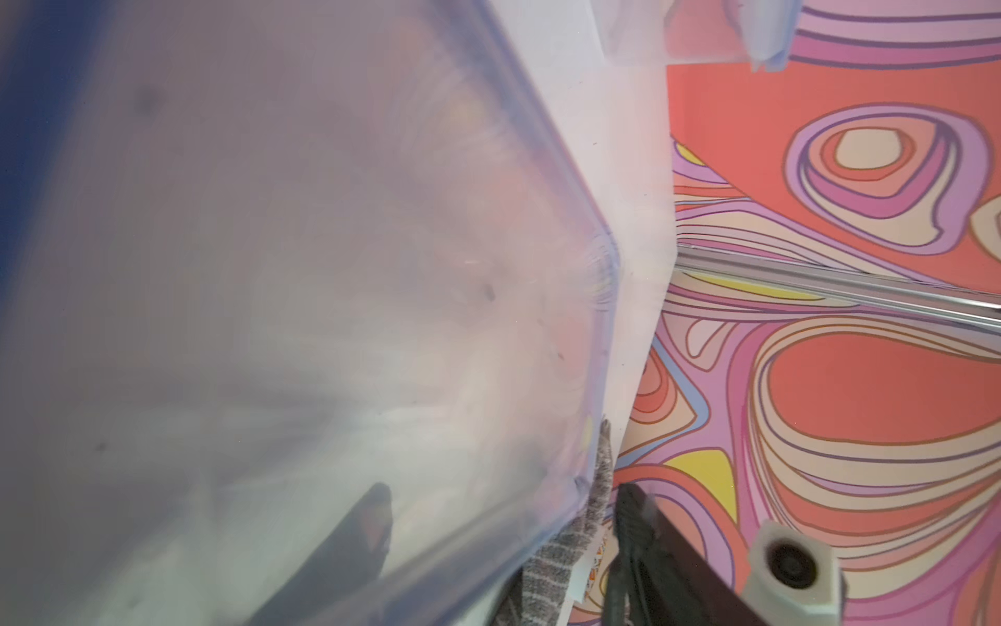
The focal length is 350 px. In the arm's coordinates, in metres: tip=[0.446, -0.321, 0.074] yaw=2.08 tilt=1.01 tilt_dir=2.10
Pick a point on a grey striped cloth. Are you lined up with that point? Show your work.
Grey striped cloth: at (533, 601)
Spot straight below the gripper: (376, 428)
Offset right in the picture ≈ 0.075 m
Offset up in the picture ≈ -0.201 m
Picture right, in the arm's axes = (cos(yaw), sin(yaw)) = (cos(2.08), sin(2.08)) = (-0.487, 0.873)
Picture up, in the arm's axes = (-sin(yaw), cos(yaw)) = (-0.873, -0.487)
Move = offset right × picture right + offset up × picture up = 0.075 × (-0.487, 0.873) + (-0.201) × (-0.873, -0.487) = (0.139, 0.163) m
New position = tip + move = (0.446, -0.321) + (0.139, 0.163) = (0.585, -0.158) m
Length of the move = √(0.139² + 0.163²) = 0.214 m
Lined up (within 0.02 m)? 0.214 ≥ 0.02, so no
